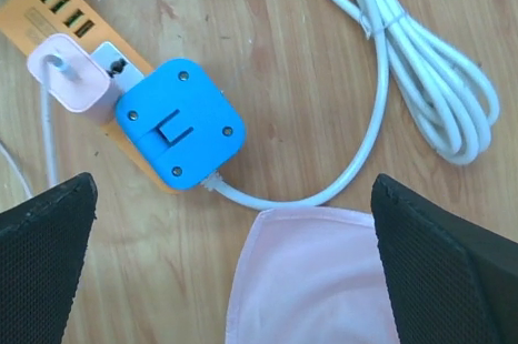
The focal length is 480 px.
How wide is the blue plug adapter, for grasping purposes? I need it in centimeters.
approximately 5.6cm
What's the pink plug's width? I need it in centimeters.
approximately 2.7cm
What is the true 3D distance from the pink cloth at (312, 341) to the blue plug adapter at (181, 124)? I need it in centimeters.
approximately 16.0cm
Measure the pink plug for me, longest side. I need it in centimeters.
approximately 5.4cm
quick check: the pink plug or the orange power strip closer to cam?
the pink plug
